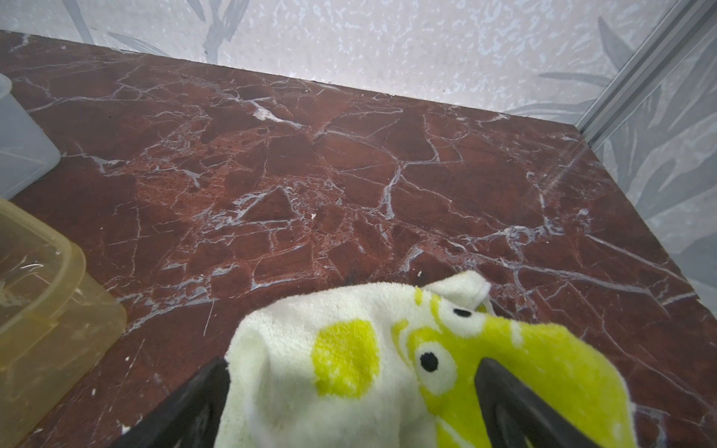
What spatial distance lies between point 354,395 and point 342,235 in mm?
133

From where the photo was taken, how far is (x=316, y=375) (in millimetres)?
102

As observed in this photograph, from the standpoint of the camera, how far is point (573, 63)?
0.353 m

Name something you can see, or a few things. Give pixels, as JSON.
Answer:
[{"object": "amber lunch box", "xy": [38, 290]}]

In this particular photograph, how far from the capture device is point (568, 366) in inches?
4.03

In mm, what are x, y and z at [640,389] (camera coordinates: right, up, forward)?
(196, -103, 170)

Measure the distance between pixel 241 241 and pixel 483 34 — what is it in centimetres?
39.9

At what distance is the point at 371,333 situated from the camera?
11.8 centimetres

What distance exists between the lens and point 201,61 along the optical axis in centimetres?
40.8

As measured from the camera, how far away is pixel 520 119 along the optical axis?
37.1 cm

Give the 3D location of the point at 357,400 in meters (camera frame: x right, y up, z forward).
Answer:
(0.003, -0.063, 0.097)

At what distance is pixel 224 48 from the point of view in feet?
1.287

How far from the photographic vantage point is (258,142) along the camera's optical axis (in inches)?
11.09

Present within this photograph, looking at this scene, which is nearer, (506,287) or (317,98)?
(506,287)

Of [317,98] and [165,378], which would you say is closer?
[165,378]

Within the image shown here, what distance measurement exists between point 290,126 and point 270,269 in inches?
7.19

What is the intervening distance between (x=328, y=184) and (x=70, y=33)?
1.683 feet
